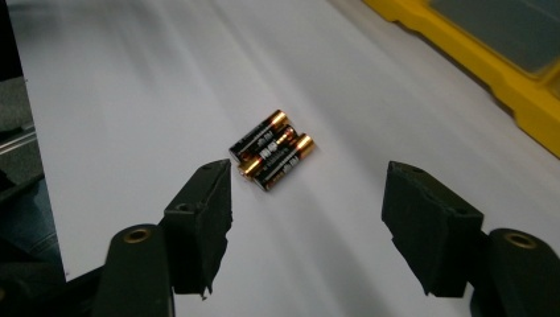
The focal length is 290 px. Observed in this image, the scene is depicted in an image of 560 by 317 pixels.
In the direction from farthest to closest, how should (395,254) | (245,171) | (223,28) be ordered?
(223,28) → (245,171) → (395,254)

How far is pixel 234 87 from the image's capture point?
0.827 ft

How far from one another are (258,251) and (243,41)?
199 millimetres

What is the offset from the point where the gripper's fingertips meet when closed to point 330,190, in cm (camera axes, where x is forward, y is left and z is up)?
(8.6, -2.6, -1.6)

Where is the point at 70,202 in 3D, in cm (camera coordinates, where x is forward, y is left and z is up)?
(21.5, 15.8, -3.3)

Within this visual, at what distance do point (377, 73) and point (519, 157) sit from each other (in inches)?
4.70

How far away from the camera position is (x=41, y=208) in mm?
293

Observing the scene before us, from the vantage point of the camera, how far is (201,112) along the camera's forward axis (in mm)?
243

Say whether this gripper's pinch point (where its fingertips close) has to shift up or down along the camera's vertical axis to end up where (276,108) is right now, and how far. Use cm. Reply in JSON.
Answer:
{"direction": "up", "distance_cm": 4.7}

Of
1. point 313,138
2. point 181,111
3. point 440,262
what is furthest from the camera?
point 181,111

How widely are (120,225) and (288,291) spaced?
12.6cm

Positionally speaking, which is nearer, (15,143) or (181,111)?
(181,111)

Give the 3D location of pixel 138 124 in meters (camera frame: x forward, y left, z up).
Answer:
(0.243, 0.121, 0.029)

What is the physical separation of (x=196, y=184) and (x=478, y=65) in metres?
0.233

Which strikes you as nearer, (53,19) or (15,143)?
(53,19)

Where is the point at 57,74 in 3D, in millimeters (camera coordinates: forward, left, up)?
(282, 220, 83)

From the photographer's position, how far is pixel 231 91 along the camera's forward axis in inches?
9.85

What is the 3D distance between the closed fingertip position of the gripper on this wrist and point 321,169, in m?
0.097

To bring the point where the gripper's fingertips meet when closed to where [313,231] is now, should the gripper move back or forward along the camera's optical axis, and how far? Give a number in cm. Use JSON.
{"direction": "forward", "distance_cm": 7.4}

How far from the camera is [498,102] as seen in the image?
0.718 ft

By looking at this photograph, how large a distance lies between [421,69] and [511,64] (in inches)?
2.35

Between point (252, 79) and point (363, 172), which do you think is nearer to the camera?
point (363, 172)

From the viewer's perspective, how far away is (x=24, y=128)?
99.4cm

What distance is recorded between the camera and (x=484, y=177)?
192 millimetres

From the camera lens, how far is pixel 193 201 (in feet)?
0.244

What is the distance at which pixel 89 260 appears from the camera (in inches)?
7.59

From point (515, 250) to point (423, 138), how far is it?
0.533 ft
